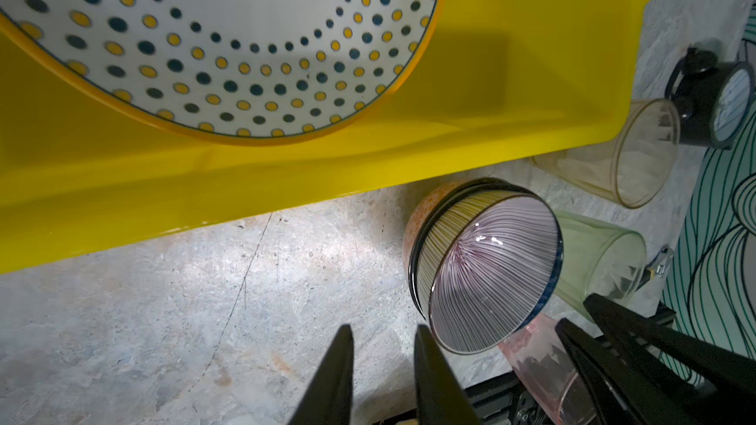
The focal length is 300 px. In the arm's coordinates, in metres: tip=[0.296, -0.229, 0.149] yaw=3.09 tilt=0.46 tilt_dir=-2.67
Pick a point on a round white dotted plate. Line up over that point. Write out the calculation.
Round white dotted plate: pixel (241, 16)
Where the gripper would land: (303, 198)
Offset right in the image ≈ -0.031 m
Offset up in the image ≈ 0.107 m
Image right, in the arm's axes = (cos(yaw), sin(yaw)) = (cos(3.09), sin(3.09)) = (-0.999, 0.052)
Image up, in the arm's axes = (-sin(yaw), cos(yaw)) = (-0.052, -0.999)
Move = offset right × image right + offset up × image up = -0.031 × (-0.999, 0.052) + 0.107 × (-0.052, -0.999) = (0.025, -0.109) m
New position = tip + move = (0.296, -0.229) + (0.025, -0.109) = (0.321, -0.338) m
Length of the move = √(0.025² + (-0.109)²) = 0.112 m
Lined up to begin with (within 0.02 m)? 0.112 ≥ 0.02, so no
